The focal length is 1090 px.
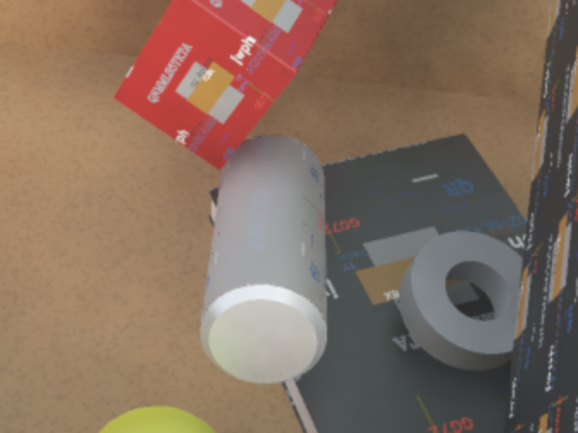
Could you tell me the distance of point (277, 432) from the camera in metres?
0.52

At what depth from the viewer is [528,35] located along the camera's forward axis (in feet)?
2.15

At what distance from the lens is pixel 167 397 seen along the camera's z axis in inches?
20.61

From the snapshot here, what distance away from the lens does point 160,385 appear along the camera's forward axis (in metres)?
0.53

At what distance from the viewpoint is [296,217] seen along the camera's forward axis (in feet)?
1.61

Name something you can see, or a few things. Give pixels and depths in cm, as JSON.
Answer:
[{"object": "box", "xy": [241, 24], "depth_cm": 48.8}, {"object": "can", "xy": [267, 263], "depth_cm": 45.5}]
